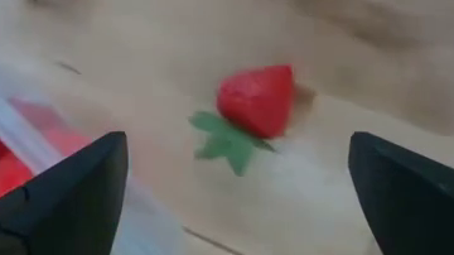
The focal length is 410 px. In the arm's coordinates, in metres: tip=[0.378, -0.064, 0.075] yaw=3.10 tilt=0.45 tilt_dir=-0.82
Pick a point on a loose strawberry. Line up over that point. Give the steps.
Loose strawberry: at (259, 99)
Going straight down, the gripper lands at: (287, 116)
Gap right in the image ≈ -0.010 m
Gap up in the image ≈ 0.008 m
Image right, in the arm's axes = (cos(yaw), sin(yaw)) = (cos(3.10), sin(3.10)) = (-0.999, 0.042)
Image up, in the arm's axes = (-sin(yaw), cos(yaw)) = (-0.042, -0.999)
Move = gap right × image right + gap up × image up = -0.010 × (-0.999, 0.042) + 0.008 × (-0.042, -0.999) = (0.010, -0.008) m
New position = tip + move = (0.378, -0.064) + (0.010, -0.008) = (0.388, -0.072) m
Length of the move = √(0.010² + (-0.008)²) = 0.013 m
Lined up already (within 0.02 m)? 0.013 < 0.02, so yes
